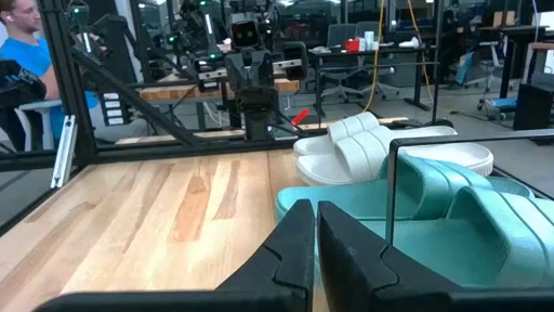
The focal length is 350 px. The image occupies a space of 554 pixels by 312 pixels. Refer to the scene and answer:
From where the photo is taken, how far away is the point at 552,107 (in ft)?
9.817

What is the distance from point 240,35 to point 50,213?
402 mm

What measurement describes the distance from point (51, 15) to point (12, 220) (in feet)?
1.216

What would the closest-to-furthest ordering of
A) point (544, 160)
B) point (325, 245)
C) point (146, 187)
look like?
point (325, 245)
point (146, 187)
point (544, 160)

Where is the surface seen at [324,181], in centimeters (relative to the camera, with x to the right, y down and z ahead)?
(5.7, 3.1, 42.5)

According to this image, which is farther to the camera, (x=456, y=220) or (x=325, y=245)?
(x=456, y=220)

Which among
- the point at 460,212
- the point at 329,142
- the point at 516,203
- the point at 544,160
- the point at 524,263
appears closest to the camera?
the point at 524,263

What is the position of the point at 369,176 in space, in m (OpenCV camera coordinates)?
(0.106, 0.023, 0.401)

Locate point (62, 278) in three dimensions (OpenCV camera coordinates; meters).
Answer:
(-0.235, 0.135, 0.393)

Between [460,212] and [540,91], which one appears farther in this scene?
[540,91]

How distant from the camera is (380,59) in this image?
4.629m

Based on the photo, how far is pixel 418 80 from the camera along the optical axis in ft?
15.629

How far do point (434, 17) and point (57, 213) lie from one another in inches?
190.58

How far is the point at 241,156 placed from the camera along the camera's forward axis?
730mm

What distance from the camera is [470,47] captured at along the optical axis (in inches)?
175.67

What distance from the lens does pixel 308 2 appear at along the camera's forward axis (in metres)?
4.574

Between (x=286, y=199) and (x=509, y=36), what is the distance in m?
4.335

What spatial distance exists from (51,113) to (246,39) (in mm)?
1905

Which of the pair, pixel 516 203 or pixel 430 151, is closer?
pixel 516 203

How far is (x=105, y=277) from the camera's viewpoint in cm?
39.2

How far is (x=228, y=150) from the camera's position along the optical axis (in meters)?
0.756

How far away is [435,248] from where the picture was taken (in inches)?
10.75

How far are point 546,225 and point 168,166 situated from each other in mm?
620
